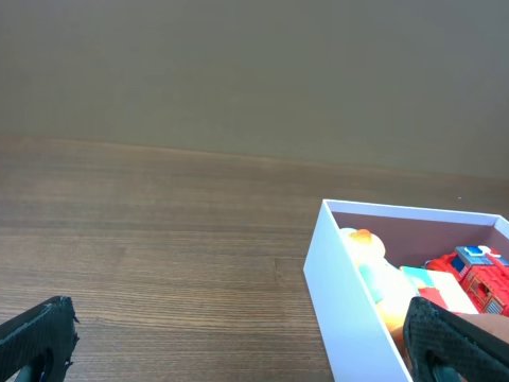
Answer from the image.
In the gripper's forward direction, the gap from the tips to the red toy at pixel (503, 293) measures 14.5 centimeters.
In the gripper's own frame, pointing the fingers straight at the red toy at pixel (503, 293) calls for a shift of 21.6 centimeters right and 12.6 centimeters down.
